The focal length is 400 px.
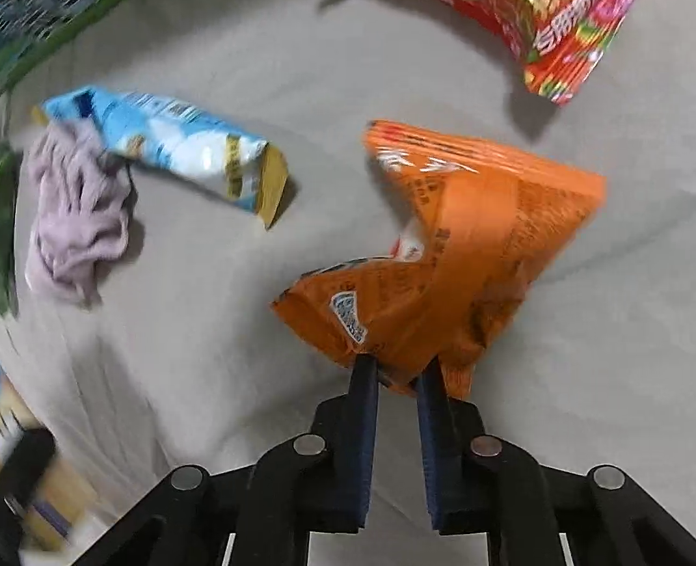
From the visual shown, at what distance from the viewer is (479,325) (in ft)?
0.337

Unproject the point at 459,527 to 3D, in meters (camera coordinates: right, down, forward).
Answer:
(0.019, 0.048, 0.064)

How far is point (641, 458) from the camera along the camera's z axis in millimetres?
121

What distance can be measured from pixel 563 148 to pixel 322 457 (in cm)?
11.0

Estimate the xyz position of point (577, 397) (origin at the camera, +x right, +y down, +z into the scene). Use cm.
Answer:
(8.1, 4.3, 12.3)

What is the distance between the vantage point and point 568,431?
12.6 cm

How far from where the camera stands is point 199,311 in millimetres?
154

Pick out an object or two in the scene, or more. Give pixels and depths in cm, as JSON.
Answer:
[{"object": "grey-clothed desk", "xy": [692, 187], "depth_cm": 9.5}, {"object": "crumpled orange foil snack bag", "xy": [451, 246], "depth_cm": 8.7}]

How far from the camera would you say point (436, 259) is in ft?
0.293

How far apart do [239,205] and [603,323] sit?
13.4 cm

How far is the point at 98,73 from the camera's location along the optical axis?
14.5 centimetres

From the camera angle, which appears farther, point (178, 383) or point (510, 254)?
point (178, 383)

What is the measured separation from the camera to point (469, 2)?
0.315ft

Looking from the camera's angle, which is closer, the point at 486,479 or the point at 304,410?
the point at 486,479

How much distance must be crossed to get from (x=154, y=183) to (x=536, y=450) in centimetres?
18.4

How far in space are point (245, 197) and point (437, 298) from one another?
0.254ft

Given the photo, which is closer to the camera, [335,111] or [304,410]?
[335,111]

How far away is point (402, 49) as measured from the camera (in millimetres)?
111
